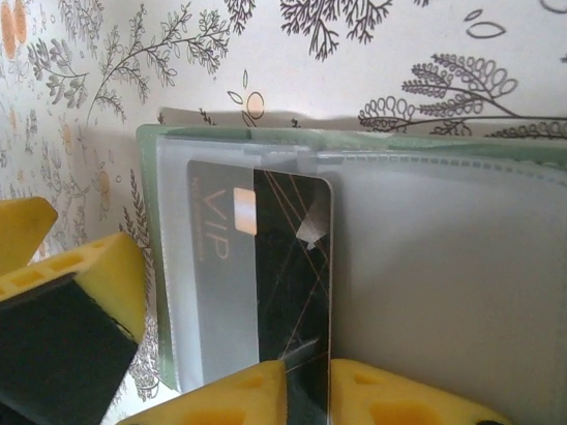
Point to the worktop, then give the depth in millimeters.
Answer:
(435,38), 72 millimeters

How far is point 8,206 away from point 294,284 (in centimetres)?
18.5

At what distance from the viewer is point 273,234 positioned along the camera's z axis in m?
0.10

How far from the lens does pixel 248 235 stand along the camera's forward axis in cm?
10.9

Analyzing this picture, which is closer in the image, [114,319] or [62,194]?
[114,319]

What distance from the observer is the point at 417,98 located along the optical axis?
0.08 m

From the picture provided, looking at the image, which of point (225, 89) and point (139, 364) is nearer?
point (225, 89)

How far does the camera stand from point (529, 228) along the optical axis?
0.06 m

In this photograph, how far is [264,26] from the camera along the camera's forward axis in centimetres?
10.5

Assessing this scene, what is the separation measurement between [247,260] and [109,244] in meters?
0.06

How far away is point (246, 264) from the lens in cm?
11.2

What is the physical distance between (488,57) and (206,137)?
0.08 meters

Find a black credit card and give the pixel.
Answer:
(269, 286)

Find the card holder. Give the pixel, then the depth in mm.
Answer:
(383,142), 78 mm

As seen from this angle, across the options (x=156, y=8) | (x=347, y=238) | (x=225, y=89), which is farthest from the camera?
(x=156, y=8)

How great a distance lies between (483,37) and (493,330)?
0.05 meters

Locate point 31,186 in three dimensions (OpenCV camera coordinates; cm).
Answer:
(-19.9, -2.0, 32.8)

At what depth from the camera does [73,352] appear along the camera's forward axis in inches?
4.90

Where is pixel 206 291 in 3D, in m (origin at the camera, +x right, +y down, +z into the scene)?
(-0.025, 0.025, 0.131)

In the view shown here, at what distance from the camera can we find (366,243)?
0.272ft
